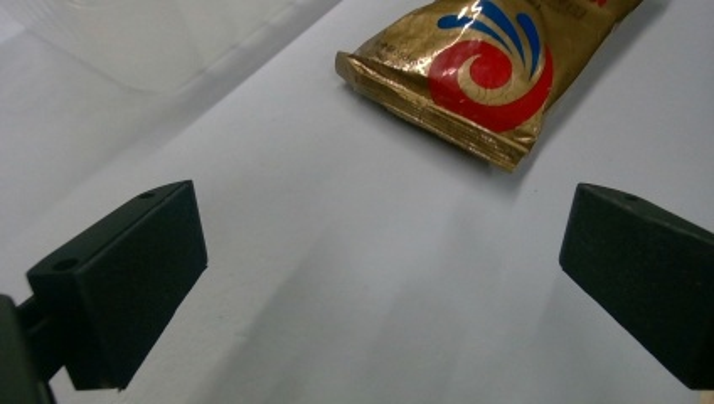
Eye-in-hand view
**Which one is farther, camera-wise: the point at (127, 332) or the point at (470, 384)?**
Looks like the point at (470, 384).

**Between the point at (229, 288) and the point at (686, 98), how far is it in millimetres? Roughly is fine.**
Roughly 225 mm in a straight line.

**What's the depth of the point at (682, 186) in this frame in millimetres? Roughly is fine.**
149 mm, roughly.

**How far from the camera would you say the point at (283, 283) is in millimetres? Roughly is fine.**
Roughly 130 mm from the viewpoint.

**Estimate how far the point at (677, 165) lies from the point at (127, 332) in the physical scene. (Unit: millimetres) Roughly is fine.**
Approximately 203 mm.

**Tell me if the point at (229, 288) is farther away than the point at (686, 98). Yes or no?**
no

